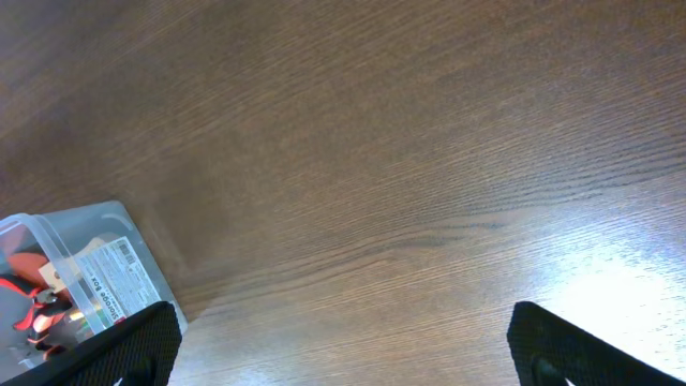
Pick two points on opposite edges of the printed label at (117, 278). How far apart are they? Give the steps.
Real span ≈ 5.4 cm
Edge pixels: (93, 292), (142, 265)
Span in pixels = sqrt((142 - 93)^2 + (292 - 265)^2) = 56 px
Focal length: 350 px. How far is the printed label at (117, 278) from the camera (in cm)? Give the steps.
Distance = focal length * real span / span in pixels = 350 * 5.4 / 56 = 33.8 cm
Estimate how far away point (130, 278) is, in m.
0.336
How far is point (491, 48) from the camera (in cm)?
26.6
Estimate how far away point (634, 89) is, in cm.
25.1
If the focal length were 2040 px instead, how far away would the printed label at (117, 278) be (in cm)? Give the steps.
Distance = focal length * real span / span in pixels = 2040 * 5.4 / 56 = 196.7 cm
